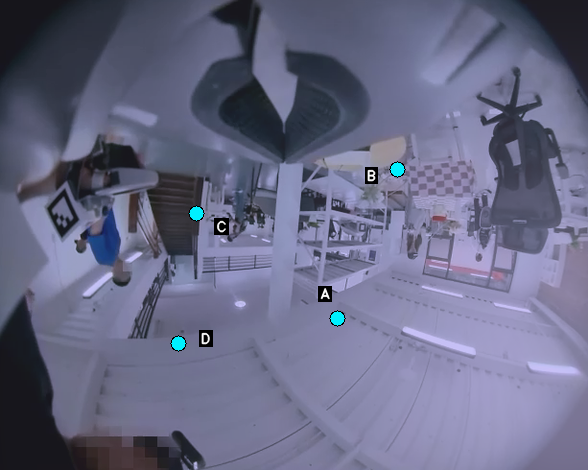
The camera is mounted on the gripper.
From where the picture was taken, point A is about 2.5 metres away.
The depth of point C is 2.7 metres.
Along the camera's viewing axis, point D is 1.1 metres out.
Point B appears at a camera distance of 1.3 metres.
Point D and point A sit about 2.6 metres from each other.
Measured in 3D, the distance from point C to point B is 3.5 metres.
